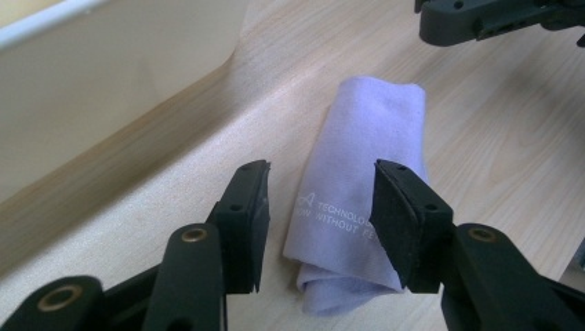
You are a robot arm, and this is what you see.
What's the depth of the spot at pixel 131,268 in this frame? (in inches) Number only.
4.8
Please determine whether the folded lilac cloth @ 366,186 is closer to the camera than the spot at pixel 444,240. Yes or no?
No
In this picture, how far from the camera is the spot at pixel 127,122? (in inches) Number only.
4.9
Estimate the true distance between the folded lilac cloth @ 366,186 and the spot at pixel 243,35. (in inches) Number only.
3.9
